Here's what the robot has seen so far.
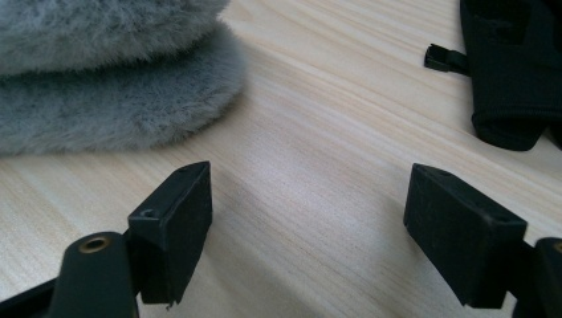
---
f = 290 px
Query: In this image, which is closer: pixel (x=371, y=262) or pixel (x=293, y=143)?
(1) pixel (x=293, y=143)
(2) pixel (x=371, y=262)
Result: 2
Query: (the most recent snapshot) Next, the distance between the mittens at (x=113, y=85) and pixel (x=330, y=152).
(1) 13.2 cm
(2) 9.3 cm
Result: 2
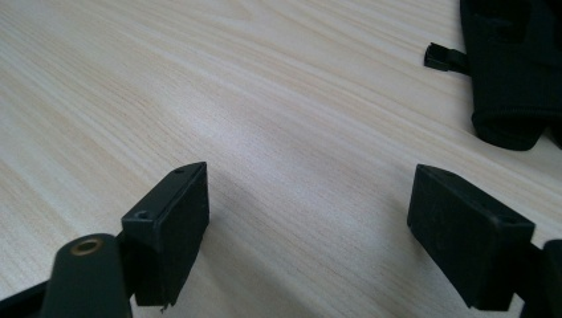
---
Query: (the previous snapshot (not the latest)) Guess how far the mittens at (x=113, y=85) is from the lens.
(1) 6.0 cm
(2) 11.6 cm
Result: 2
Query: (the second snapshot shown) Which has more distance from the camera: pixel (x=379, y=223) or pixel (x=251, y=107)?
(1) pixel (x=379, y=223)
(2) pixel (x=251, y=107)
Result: 2
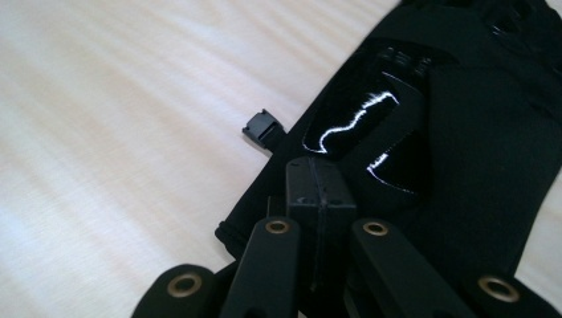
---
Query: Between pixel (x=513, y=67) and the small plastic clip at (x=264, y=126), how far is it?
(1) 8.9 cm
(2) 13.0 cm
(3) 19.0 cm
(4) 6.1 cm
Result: 2
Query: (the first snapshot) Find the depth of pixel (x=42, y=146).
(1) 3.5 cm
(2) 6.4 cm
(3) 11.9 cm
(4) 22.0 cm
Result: 3
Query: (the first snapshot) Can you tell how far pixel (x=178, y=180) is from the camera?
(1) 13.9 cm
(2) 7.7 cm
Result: 2
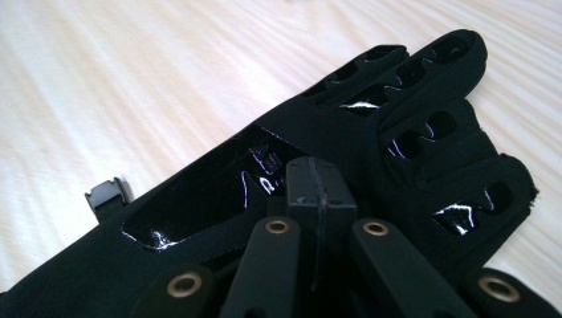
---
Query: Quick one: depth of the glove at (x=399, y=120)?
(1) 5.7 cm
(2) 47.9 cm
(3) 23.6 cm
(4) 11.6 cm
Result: 4
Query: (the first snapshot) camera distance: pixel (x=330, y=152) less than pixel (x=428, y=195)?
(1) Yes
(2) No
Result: 2
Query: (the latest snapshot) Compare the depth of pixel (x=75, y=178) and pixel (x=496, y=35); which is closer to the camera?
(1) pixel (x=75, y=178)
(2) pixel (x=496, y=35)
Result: 1
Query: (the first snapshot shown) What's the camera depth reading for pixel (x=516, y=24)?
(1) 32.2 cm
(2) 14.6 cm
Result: 2
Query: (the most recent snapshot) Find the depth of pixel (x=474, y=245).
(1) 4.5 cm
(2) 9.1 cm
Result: 2
